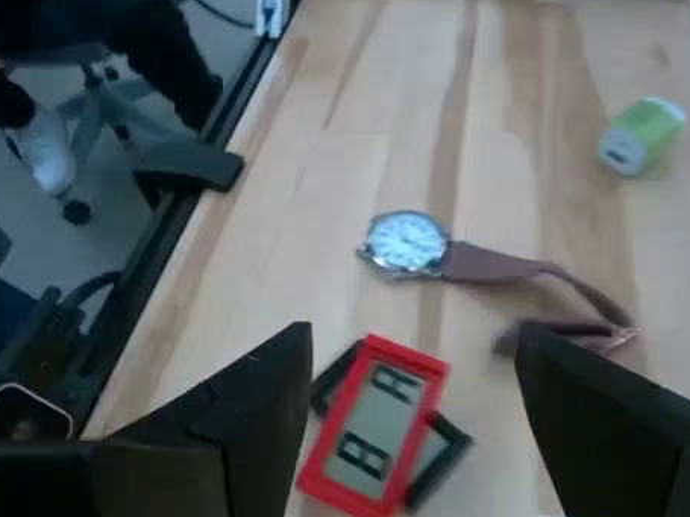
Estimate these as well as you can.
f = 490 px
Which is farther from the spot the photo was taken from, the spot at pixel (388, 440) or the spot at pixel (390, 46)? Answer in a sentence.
Of the spot at pixel (388, 440) and the spot at pixel (390, 46), the more distant from the viewpoint is the spot at pixel (390, 46).
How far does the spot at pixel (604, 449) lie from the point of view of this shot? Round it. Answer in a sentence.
The spot at pixel (604, 449) appears at a camera distance of 3 inches.
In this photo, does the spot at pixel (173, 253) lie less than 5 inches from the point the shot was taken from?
no
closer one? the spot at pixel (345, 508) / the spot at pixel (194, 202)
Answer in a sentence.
Of the spot at pixel (194, 202) and the spot at pixel (345, 508), the one nearer the lens is the spot at pixel (345, 508).
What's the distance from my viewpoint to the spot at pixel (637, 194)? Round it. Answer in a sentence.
The depth of the spot at pixel (637, 194) is 10 inches.
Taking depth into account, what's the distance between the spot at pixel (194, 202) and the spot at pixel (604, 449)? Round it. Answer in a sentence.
The spot at pixel (194, 202) and the spot at pixel (604, 449) sit about 10 inches from each other.
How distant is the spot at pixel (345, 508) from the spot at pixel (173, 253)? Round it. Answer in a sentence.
The spot at pixel (173, 253) and the spot at pixel (345, 508) are 6 inches apart.
